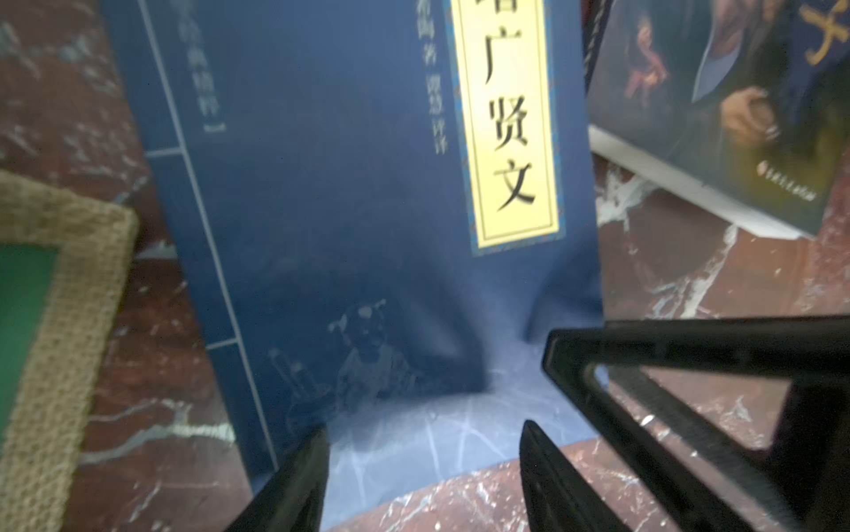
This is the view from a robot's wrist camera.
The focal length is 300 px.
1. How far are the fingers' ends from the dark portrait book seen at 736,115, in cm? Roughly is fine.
17
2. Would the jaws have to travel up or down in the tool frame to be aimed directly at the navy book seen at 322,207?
up
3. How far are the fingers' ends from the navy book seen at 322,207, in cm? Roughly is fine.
7
